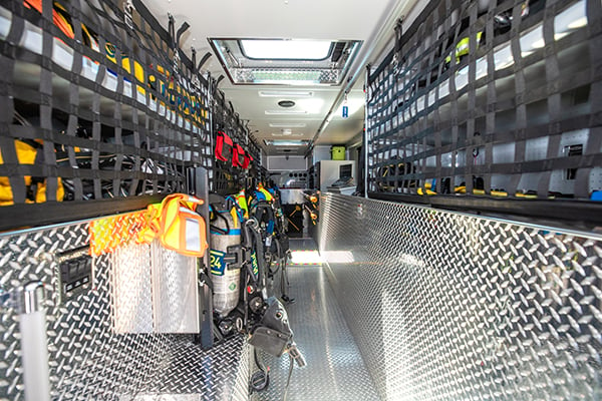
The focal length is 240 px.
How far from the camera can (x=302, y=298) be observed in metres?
3.22

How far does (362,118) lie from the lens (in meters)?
4.82

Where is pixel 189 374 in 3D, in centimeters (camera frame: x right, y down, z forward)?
(-71, 110, 151)

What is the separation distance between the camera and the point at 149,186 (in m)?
1.47

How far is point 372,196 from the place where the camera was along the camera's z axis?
7.93ft

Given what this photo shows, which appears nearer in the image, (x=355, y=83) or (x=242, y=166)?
(x=355, y=83)

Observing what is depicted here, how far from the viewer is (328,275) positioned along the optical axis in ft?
12.9

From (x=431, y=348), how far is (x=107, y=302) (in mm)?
1559

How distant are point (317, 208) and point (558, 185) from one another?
4.35 m

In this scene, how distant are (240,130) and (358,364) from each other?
4204mm

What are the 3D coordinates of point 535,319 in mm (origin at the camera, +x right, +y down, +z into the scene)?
(625, 317, 638)

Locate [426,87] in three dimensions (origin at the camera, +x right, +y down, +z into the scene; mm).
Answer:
(710, -636, 1349)

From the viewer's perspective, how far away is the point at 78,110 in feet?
2.96

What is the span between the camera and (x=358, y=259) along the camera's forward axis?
236cm

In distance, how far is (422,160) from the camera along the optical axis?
142cm

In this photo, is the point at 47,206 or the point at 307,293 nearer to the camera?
the point at 47,206

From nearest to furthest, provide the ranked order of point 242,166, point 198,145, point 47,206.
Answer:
point 47,206 < point 198,145 < point 242,166

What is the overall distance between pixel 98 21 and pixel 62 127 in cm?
60

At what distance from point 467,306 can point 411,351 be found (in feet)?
1.86

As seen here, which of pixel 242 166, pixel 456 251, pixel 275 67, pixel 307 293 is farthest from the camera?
pixel 242 166

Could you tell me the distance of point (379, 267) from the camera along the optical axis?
70.4 inches

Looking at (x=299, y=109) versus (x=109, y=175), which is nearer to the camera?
(x=109, y=175)

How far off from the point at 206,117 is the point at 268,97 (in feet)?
4.76
